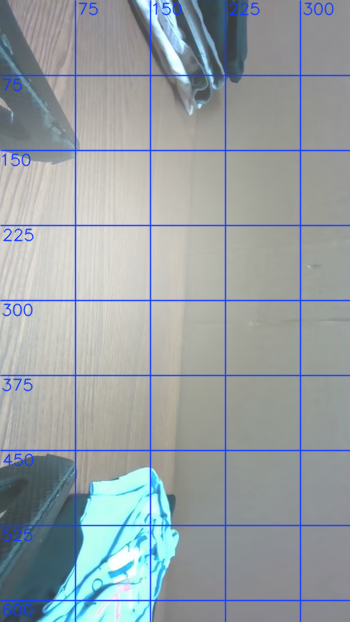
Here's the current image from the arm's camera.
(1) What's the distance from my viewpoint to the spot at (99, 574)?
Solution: 35 centimetres from the camera.
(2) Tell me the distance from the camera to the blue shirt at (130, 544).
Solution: The blue shirt at (130, 544) sits about 42 centimetres away.
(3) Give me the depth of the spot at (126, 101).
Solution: About 48 centimetres.
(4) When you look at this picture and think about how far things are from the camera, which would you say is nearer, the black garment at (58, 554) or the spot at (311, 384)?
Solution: The nearer one is the black garment at (58, 554).
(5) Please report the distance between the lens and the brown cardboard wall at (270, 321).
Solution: 59 centimetres from the camera.
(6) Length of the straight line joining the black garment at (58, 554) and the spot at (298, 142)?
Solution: roughly 75 centimetres
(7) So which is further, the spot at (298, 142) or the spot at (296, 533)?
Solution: I think the spot at (298, 142).
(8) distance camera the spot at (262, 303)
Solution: About 60 centimetres from the camera.
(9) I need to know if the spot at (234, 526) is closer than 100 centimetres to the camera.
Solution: yep
